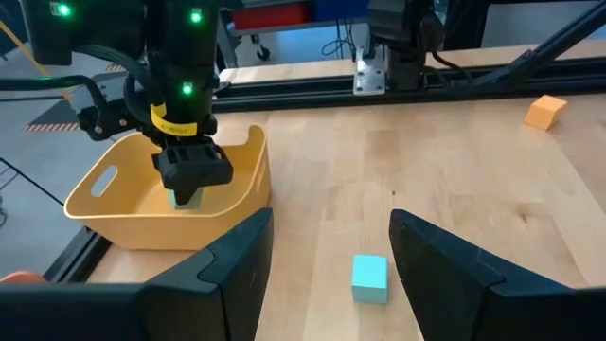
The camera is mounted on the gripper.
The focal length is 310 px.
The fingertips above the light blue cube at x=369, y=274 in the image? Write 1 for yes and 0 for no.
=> 1.
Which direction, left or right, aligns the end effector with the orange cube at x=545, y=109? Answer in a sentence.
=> Relative to the gripper, the orange cube at x=545, y=109 is on the right.
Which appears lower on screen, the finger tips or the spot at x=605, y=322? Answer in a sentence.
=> The spot at x=605, y=322 is lower in the photo.
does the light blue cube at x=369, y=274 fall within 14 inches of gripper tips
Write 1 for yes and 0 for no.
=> 1
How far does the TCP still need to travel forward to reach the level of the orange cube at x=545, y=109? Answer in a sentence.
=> The forward distance from the fingertips along the gripper's pointing direction to the orange cube at x=545, y=109 is 11.4 inches.
